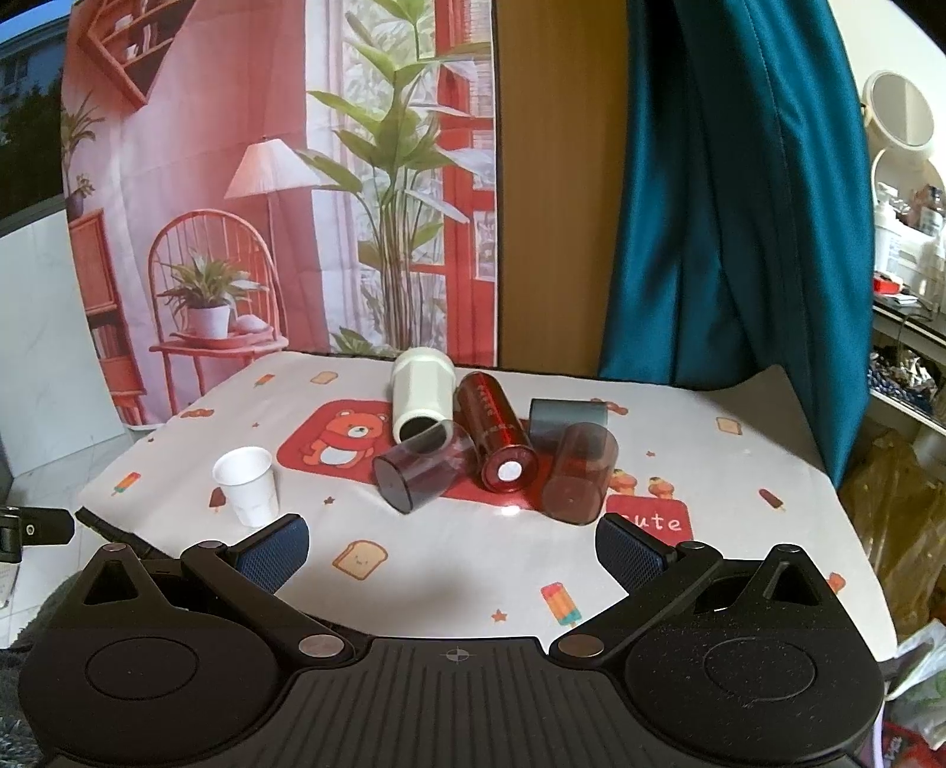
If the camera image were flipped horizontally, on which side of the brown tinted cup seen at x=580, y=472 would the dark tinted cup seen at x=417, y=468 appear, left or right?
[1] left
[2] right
2

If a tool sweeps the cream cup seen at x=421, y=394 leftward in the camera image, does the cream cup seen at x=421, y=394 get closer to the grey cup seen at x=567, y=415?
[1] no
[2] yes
1

